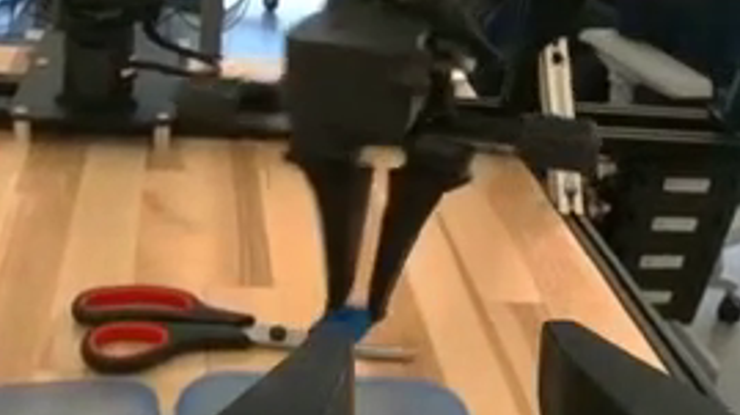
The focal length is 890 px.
ok so point (477, 347) and point (356, 191), which one is further away from the camera in this shot Answer: point (477, 347)
Which is closer: point (290, 342), point (39, 180)? Answer: point (290, 342)
For this image, determine the depth of point (441, 402). Report lengths in millimetres. Answer: 455 mm
In this photo, does point (210, 108) lie less than 500 mm from the point the shot was taken from? Answer: no
quick q: point (45, 251) under 800 mm from the cam? Answer: yes
